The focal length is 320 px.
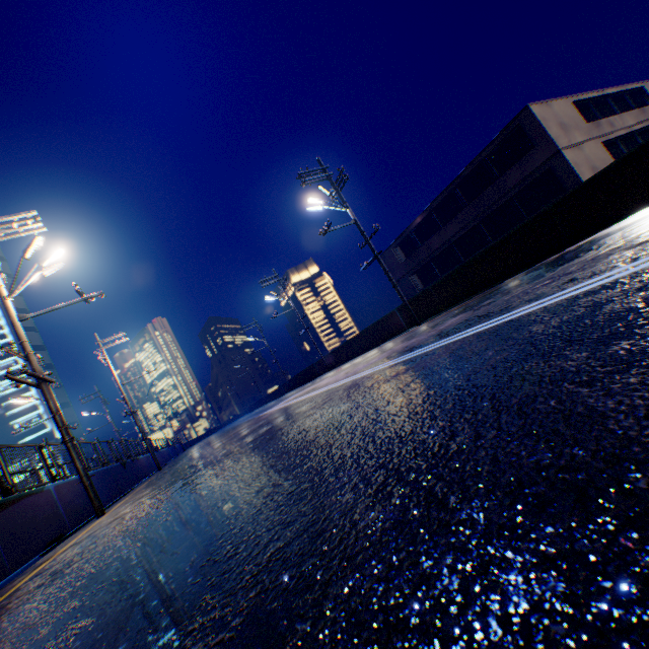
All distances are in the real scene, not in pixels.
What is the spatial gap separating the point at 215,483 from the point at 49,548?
6.26 meters

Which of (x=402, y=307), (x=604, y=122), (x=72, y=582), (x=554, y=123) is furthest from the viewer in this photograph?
(x=604, y=122)

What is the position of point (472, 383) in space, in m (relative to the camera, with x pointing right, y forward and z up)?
(0.83, 1.82, -0.33)

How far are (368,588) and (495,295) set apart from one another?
757cm

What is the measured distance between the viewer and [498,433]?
1103 millimetres

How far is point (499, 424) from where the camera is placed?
1163mm

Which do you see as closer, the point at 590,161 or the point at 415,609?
the point at 415,609

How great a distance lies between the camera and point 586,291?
2.49 meters

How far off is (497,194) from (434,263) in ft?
25.7

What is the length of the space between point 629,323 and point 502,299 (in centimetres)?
442

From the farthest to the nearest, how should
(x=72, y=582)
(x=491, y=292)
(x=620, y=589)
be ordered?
(x=491, y=292)
(x=72, y=582)
(x=620, y=589)

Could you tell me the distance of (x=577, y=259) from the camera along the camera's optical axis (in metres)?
5.12

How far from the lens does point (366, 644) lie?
0.60 metres

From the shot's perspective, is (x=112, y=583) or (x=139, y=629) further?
(x=112, y=583)

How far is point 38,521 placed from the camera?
22.7ft

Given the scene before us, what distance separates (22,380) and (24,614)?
7974 millimetres

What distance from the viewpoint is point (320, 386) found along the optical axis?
35.1 ft

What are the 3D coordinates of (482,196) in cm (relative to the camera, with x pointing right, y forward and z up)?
(1029, 2117, 837)

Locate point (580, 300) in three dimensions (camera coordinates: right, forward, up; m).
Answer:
(1.82, 2.31, 0.17)

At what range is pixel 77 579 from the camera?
8.40 ft

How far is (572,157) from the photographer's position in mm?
17156

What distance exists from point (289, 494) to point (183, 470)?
8108 mm

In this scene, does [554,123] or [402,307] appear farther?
[554,123]
